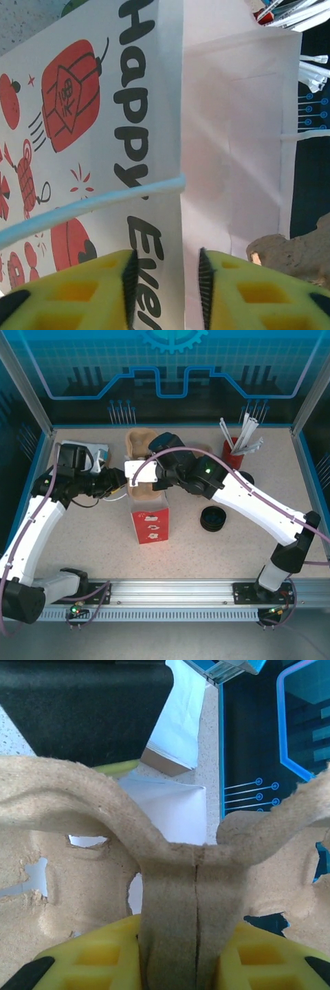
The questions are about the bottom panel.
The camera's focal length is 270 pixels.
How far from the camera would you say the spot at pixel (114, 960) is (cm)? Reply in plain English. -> Its depth is about 7.0 centimetres.
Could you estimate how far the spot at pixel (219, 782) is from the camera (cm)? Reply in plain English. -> 69.0 centimetres, roughly.
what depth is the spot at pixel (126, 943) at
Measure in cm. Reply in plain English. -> The spot at pixel (126, 943) sits about 7.0 centimetres away.
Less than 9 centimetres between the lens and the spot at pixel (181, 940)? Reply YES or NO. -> YES.
